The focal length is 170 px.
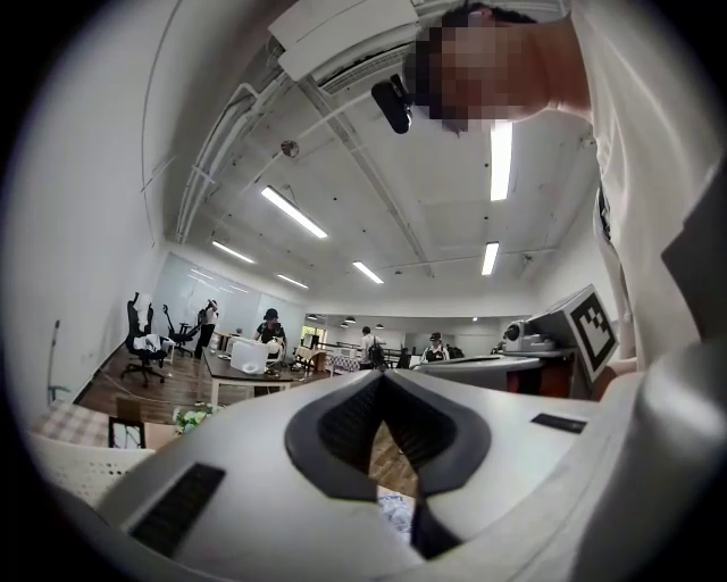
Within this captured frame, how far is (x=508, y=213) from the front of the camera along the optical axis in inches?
80.68

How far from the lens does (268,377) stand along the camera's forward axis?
130.6 cm

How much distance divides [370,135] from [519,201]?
213.4 cm

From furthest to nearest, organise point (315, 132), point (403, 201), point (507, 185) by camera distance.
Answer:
1. point (403, 201)
2. point (315, 132)
3. point (507, 185)

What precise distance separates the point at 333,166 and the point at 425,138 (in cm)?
119.6

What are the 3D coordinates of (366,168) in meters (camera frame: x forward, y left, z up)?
(1.801, 0.076, 1.405)

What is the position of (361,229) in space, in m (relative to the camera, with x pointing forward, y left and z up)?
(3.081, 0.201, 1.077)

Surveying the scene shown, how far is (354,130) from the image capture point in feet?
4.623

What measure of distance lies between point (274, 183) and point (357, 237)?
5.775ft

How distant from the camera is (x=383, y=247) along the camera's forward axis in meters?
3.510

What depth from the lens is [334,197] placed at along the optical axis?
2.468 metres

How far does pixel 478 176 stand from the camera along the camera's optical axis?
5.532 feet

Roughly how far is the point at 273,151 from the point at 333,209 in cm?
127.7

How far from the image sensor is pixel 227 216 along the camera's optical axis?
292.4 centimetres

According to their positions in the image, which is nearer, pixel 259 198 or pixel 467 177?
pixel 467 177

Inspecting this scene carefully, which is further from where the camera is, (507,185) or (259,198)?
(259,198)

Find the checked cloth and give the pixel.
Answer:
[70,424]

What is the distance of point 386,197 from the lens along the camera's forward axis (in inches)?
85.96
